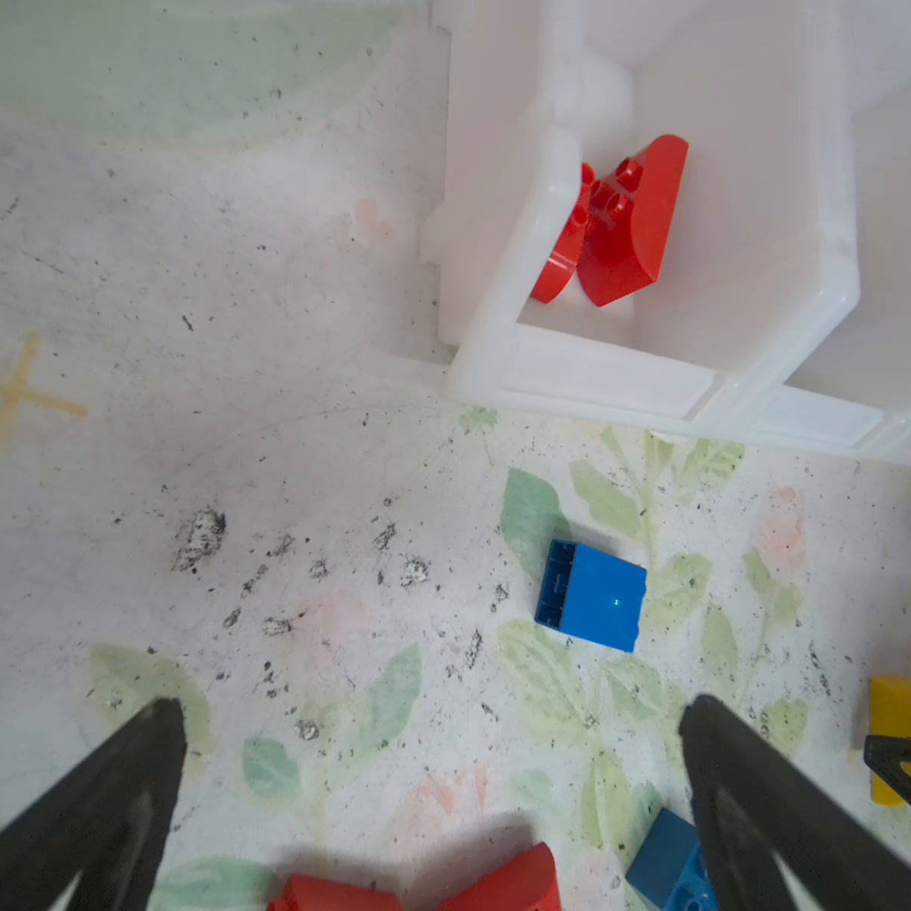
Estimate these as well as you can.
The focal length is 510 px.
In normalised coordinates running from -1 at the right edge to +1 at the left edge, is the red lego at [633, 197]'s horizontal coordinate negative or positive?
Answer:
Negative.
Suppose the picture is rotated 360 degrees. Which side of the gripper would the blue brick at [593, 590] then be on, right or left?
Answer:
Right.
Would panning the wrist camera slightly left bring the blue brick at [593, 590] nearer the image centre?
Answer:
No.
